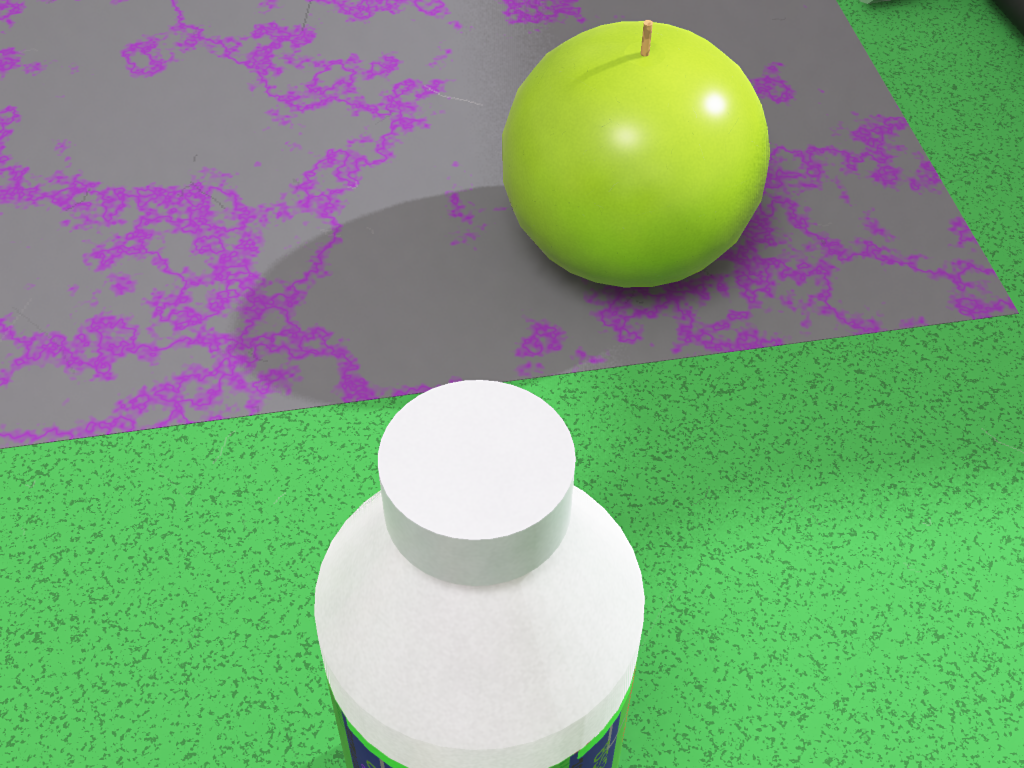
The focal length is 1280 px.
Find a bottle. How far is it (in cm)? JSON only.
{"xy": [479, 596], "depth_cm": 19.9}
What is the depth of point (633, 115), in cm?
34.8
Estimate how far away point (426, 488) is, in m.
0.191
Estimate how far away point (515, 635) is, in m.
0.202
